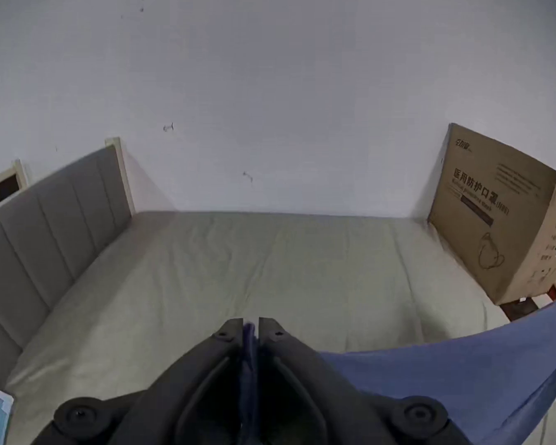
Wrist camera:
(1) Compute the norm of the vector from point (239, 231) to point (211, 122). Measure in metres. No need to be exact.
Solution: 0.45 m
(2) Point (378, 156) vs point (156, 293), which is nearer the lens?
Solution: Point (156, 293)
(3) Estimate the camera's range to point (239, 231). Measure in metres. No need to be exact.
Solution: 0.90 m
(4) How much is the distance from point (110, 156) to point (378, 156), in metres? No need to be exact.
Solution: 1.15 m
(5) Find the distance between point (412, 246) and the camera. Measure in metres. No need to be exact.
Solution: 0.86 m
(6) What is the distance between the camera and point (211, 122), in metres? No need to be exact.
Solution: 0.86 m
(7) Give me the depth of point (114, 146). Measure in metres. No need to be exact.
Solution: 0.82 m
(8) Find the depth of point (110, 156). Measure in metres. No need to be exact.
Solution: 0.80 m
